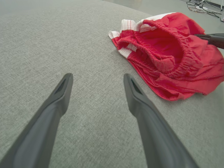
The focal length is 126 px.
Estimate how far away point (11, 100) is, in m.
0.119
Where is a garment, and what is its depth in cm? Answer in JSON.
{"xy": [169, 56], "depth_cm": 16.1}
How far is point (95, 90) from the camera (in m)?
0.145
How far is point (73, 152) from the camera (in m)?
0.099
